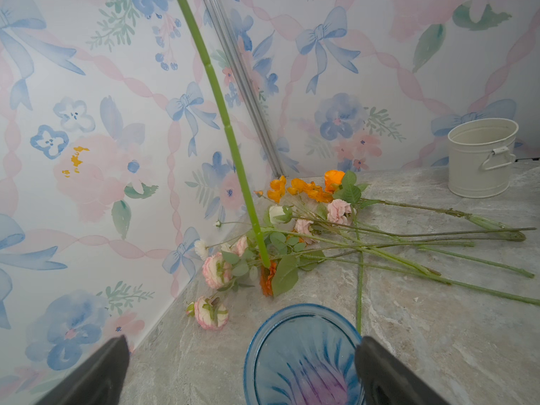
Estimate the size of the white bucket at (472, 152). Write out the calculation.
Actual size ≈ 14.6 cm
Opposite edges: (483, 119), (483, 197)
Size in pixels = 197 - 119 = 78 px
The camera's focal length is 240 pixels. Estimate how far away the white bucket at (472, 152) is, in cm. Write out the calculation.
Distance = focal length · actual size / size in pixels = 240 · 14.6 / 78 = 44.9 cm
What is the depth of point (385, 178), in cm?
65.0
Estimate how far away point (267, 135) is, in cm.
92.4
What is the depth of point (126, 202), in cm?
59.8
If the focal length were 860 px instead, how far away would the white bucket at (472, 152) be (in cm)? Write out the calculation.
Distance = focal length · actual size / size in pixels = 860 · 14.6 / 78 = 161.0 cm
